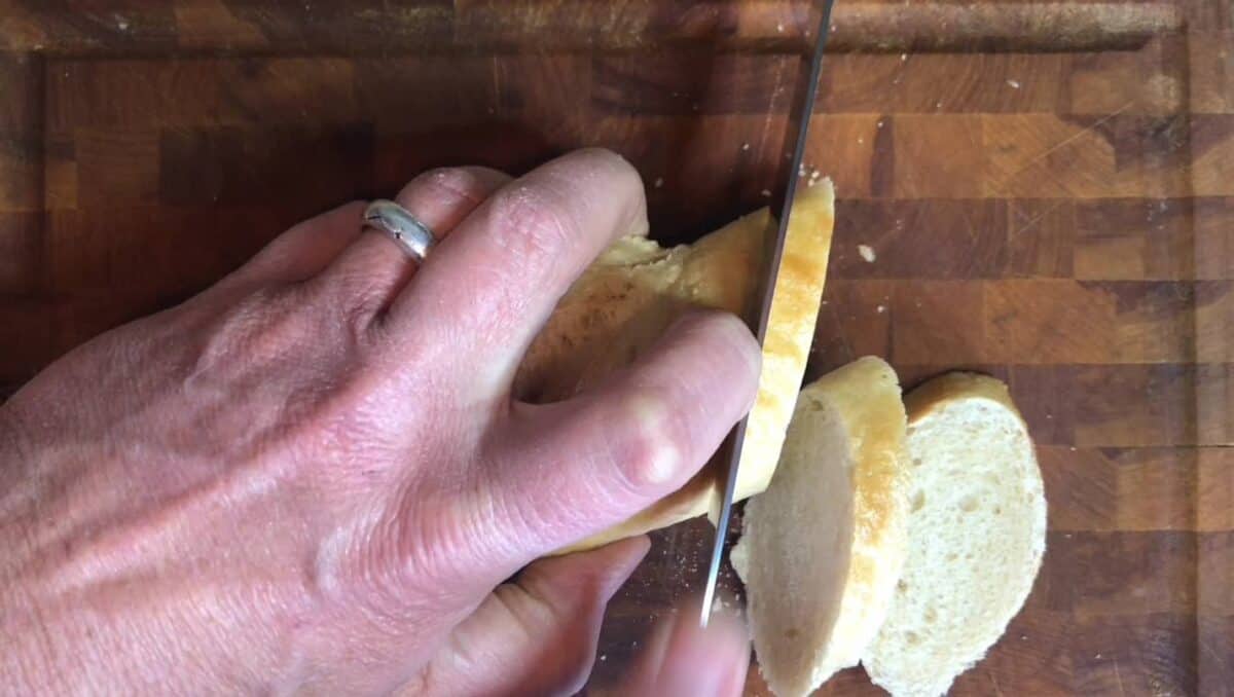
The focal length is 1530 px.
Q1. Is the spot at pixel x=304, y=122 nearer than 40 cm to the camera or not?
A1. No

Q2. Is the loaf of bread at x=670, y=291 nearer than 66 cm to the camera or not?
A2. Yes

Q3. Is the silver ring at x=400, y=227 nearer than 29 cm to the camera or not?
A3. No

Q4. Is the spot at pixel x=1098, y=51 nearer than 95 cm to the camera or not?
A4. Yes

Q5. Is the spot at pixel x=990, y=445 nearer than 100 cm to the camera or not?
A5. Yes

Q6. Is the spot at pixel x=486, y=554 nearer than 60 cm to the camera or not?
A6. Yes

